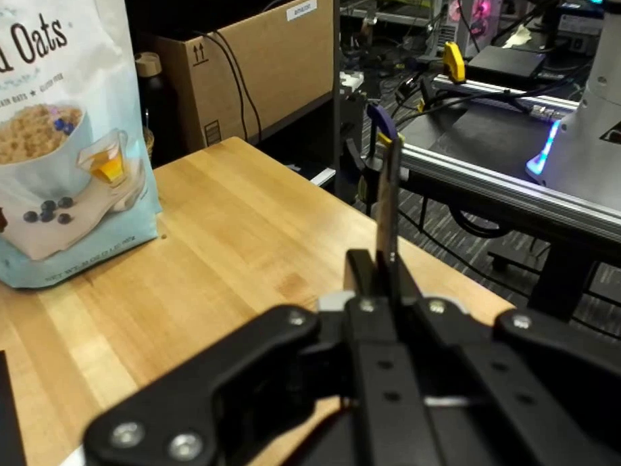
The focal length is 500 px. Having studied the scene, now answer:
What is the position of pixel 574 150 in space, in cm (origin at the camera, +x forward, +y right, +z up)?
(61.6, 31.8, 10.0)

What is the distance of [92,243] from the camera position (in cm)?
42.4

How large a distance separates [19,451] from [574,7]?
1181 millimetres

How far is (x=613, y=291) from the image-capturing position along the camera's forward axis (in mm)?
1697

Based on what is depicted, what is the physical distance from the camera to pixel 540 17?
125.2 cm

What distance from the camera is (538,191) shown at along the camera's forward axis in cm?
63.5

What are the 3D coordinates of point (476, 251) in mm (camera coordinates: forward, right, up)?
(1893, 621, -68)

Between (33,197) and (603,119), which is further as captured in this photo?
(603,119)

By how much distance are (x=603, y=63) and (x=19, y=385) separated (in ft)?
2.112

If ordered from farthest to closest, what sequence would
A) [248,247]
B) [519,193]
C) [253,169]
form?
[519,193] > [253,169] > [248,247]

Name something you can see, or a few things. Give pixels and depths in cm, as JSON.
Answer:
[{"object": "thin utensil", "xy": [388, 212], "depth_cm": 15.8}]

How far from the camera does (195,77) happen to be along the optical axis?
953mm

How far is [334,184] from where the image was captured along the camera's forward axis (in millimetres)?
1566

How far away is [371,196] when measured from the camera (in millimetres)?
826

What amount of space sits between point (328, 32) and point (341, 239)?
2.938 feet

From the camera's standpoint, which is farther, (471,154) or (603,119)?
(471,154)

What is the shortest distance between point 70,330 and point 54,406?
68mm

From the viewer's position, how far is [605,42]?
0.549 m
